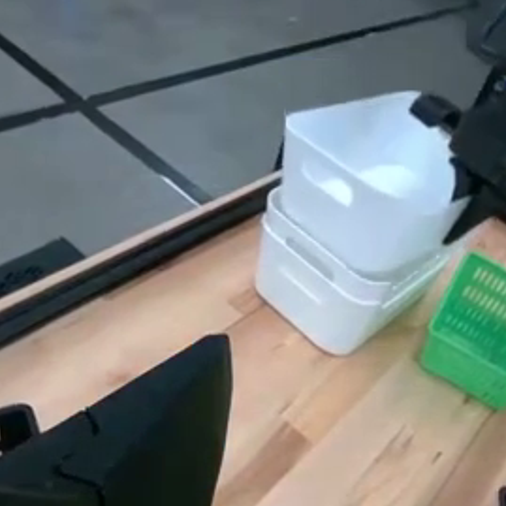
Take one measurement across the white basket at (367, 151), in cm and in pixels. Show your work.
Actual span ≈ 15.9 cm
Edge pixels: (354, 103), (388, 273)
Apparent span = √((388 - 354)² + (273 - 103)²) = 173 px
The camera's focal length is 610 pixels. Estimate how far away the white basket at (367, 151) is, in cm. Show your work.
Distance from the camera = focal length × actual span / apparent span = 610 × 15.9 / 173 = 56.1 cm
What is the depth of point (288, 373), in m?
0.539
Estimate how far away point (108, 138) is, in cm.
210.8
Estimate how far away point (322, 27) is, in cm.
344.2
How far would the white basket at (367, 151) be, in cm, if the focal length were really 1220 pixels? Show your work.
Distance from the camera = focal length × actual span / apparent span = 1220 × 15.9 / 173 = 112.1 cm
